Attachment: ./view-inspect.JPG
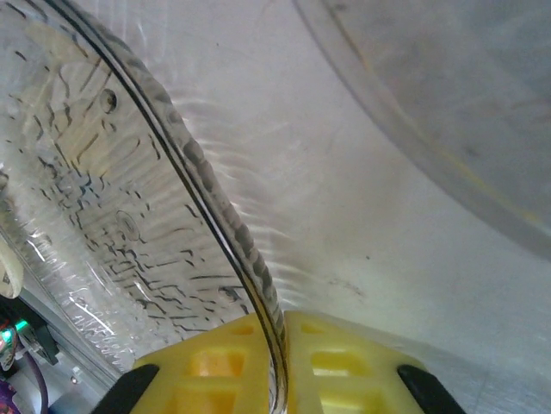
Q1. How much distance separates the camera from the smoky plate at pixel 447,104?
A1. 50 millimetres

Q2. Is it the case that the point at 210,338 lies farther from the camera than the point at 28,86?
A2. no

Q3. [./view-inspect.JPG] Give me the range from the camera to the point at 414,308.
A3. 71 millimetres

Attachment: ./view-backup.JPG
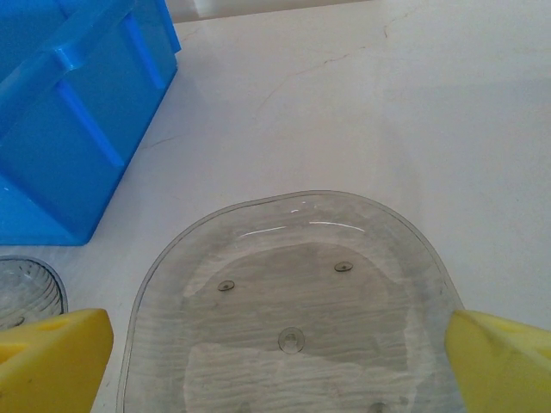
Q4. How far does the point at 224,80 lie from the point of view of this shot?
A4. 314 millimetres

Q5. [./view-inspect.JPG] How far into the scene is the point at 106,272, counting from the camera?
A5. 157 millimetres

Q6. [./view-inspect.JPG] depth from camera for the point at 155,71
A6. 80 millimetres

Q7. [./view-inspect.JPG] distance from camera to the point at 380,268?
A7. 71 millimetres

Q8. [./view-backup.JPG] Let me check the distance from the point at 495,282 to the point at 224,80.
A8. 265 millimetres

